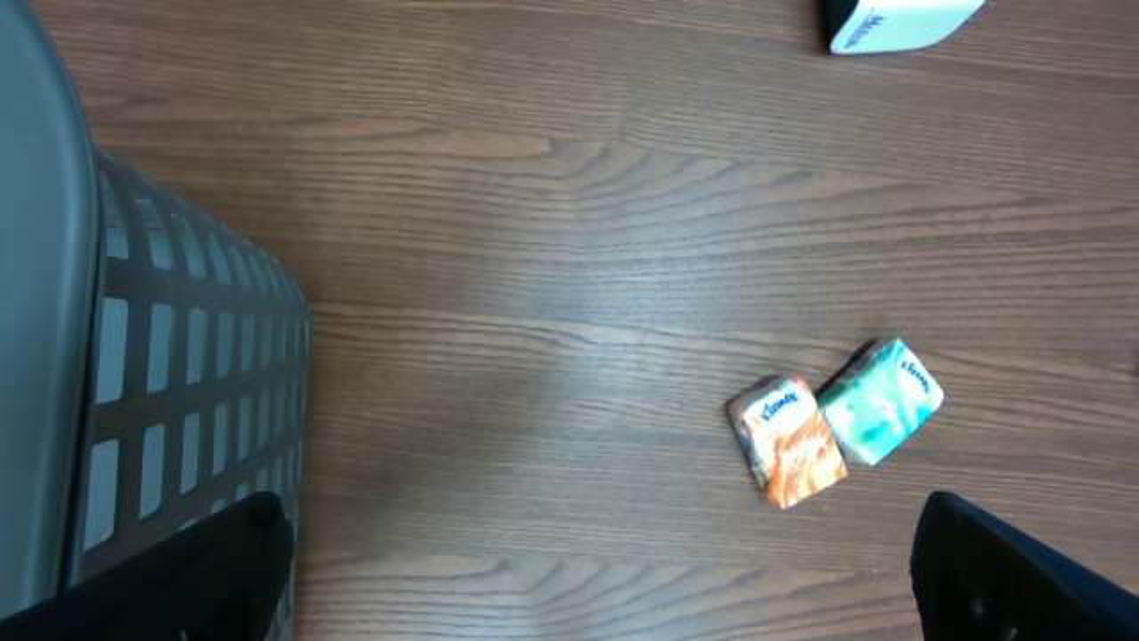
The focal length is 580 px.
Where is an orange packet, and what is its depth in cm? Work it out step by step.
Position in the image: (785, 435)
Edge pixels: (757, 383), (812, 493)
Size in the image = sqrt((812 - 757)**2 + (493 - 383)**2) = 123 px
True size ~ 7.9 cm
Distance from the camera = focal length * true size / size in the image = 580 * 7.9 / 123 = 37.3 cm
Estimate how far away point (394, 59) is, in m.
0.386
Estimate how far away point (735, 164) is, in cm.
40.6
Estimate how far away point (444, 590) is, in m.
0.386
